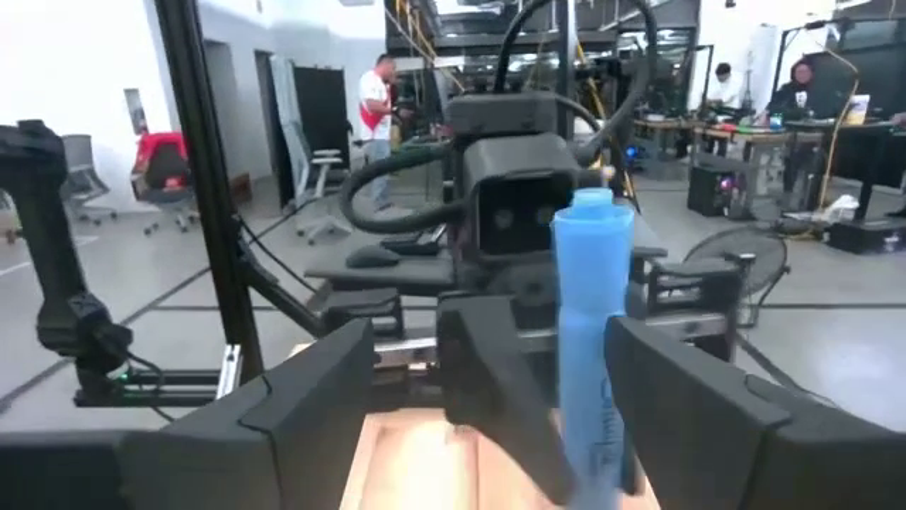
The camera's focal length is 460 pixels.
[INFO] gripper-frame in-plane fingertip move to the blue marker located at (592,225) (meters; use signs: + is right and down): 0.024, -0.024
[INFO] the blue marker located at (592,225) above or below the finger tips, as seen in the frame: above
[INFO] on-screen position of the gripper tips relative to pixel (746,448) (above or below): above
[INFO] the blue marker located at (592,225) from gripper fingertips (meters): 0.035
